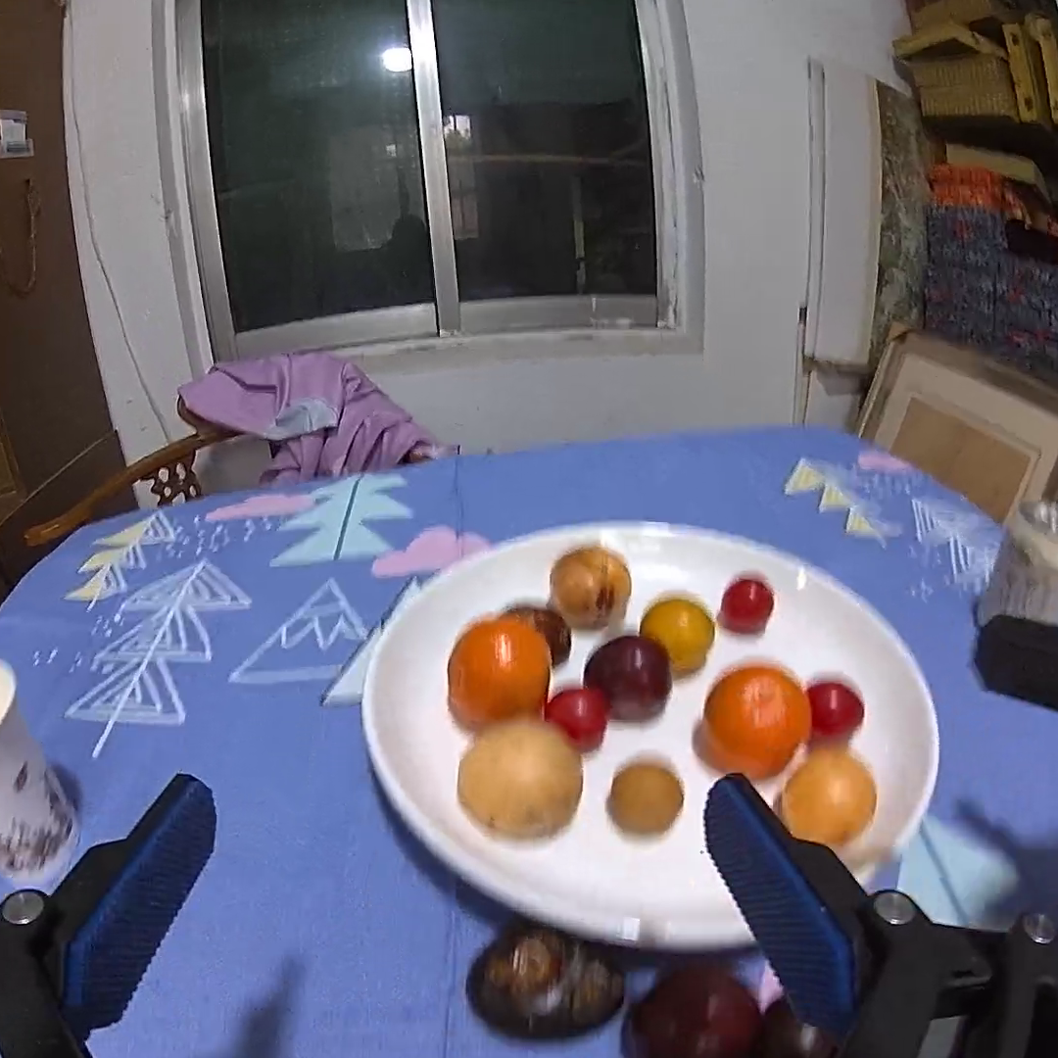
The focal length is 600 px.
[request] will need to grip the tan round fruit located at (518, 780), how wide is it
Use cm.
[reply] I'd put it at 4.5cm.
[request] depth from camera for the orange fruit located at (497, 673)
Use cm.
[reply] It's 23.8cm away.
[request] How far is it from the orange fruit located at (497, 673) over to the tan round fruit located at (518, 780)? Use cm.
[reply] It's about 4.9cm.
